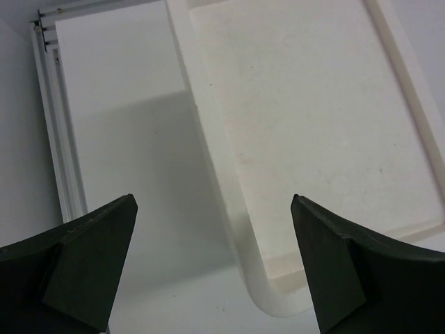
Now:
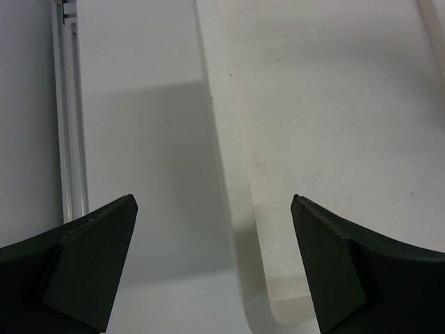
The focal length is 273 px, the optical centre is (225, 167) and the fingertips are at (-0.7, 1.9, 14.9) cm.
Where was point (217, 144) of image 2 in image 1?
[206, 146]
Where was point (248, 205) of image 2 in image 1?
[239, 196]
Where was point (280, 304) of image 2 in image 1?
[277, 280]
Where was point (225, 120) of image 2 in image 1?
[210, 124]
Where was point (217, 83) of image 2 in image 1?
[200, 94]
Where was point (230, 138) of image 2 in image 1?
[217, 140]
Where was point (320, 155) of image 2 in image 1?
[297, 146]
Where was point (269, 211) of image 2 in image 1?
[259, 200]
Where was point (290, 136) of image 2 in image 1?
[270, 133]
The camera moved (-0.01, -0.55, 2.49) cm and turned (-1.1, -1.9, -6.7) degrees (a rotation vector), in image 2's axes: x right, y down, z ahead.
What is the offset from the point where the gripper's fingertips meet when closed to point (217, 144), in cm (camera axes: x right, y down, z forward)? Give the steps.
Same point in image 1: (206, 146)
Lens distortion: small
With the camera's turn undone = (206, 146) rotated by (1.1, 1.9, 6.7) degrees = (218, 139)
Disparity in y = 139 − 144 = -5 px, too small to triangulate
Depth ≈ 16.5 cm
Right of the camera = (x − centre x) × depth / focal length = (217 − 225) × 16.5 / 273 = -0.5 cm
Down from the camera = (y − centre y) × depth / focal length = (144 − 167) × 16.5 / 273 = -1.4 cm
From the fingertips = (right, down, depth) − fingertips = (-0.5, -1.4, 16.5) − (-0.7, 1.9, 14.9) = (0.2, -3.3, 1.6) cm
Between the fingers? no
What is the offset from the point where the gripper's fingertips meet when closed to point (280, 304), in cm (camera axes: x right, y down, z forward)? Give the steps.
Same point in image 1: (277, 280)
Lens distortion: small
With the camera's turn undone = (277, 280) rotated by (1.1, 1.9, 6.7) degrees = (273, 280)
Disparity in y = 280 − 304 = -24 px
Pixels from centre = 280 − 167 = 113 px
Depth = (focal length × move down − pixels from centre × move ahead) / disparity = (273 × (-0.55) − 113 × 2.49) / (-24) = (-150.15 − 281.37) / (-24) = -431.52 / (-24) = 18.0 cm
Right of the camera = (x − centre x) × depth / focal length = (280 − 225) × 18.0 / 273 = 3.6 cm
Down from the camera = (y − centre y) × depth / focal length = (304 − 167) × 18.0 / 273 = 9.0 cm
From the fingertips = (right, down, depth) − fingertips = (3.6, 9.0, 18.0) − (-0.7, 1.9, 14.9) = (4.3, 7.1, 3.1) cm
Between the fingers? no
